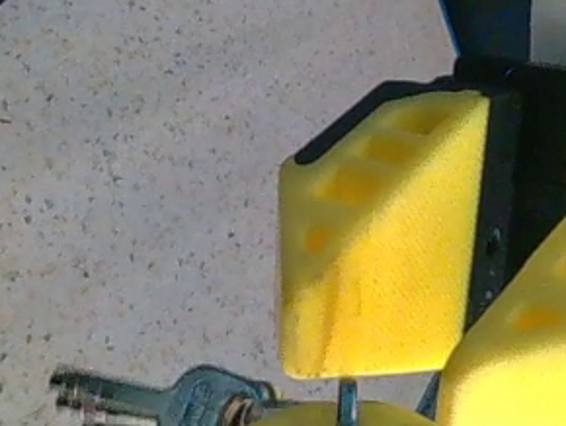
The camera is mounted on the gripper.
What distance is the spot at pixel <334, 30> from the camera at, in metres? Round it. approximately 0.45 metres
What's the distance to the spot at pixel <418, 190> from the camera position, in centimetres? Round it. approximately 13 centimetres
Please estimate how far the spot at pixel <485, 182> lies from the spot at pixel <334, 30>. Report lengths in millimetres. approximately 314 millimetres
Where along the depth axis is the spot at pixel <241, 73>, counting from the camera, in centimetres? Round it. approximately 35 centimetres
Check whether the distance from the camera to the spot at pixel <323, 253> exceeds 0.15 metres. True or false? false
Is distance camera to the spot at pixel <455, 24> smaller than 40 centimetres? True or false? false
